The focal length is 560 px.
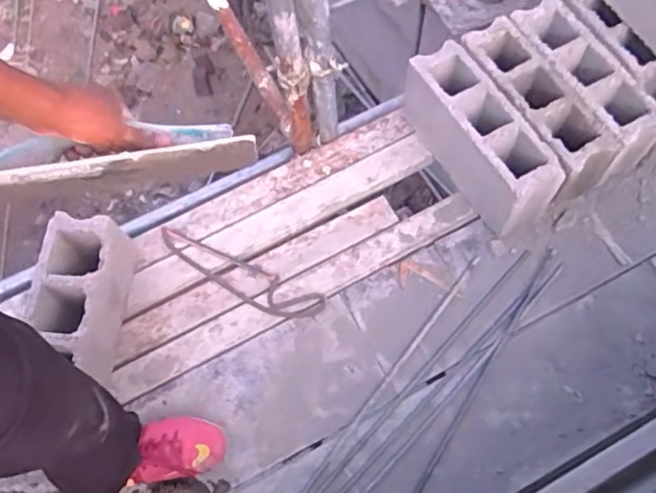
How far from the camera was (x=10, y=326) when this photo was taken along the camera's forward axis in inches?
26.03

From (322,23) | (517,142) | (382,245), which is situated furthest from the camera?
(382,245)

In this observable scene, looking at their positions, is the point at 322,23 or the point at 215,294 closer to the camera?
the point at 322,23

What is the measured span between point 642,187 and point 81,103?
127.0cm

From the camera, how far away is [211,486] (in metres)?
1.14

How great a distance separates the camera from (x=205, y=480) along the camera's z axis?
1.14 metres

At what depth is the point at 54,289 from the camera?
1.11m

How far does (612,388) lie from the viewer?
3.810ft

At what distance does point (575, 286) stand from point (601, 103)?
42.5 centimetres

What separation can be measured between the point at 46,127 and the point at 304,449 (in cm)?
82.2

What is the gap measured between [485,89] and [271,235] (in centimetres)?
58.6

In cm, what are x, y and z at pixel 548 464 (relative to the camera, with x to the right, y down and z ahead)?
(44.0, 43.6, 111.1)

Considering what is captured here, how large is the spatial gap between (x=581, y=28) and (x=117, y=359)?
1301mm

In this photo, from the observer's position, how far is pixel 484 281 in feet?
4.16

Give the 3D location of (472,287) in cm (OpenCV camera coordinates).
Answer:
(32.6, 9.4, 126.7)

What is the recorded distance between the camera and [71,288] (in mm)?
1103

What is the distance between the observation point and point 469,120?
123.1 centimetres

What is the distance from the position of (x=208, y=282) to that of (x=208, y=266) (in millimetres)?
42

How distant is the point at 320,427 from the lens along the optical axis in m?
1.16

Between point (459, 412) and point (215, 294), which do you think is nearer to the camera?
point (459, 412)

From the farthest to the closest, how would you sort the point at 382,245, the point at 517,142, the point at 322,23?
the point at 382,245, the point at 517,142, the point at 322,23

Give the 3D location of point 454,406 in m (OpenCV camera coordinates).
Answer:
(0.266, 0.337, 1.173)
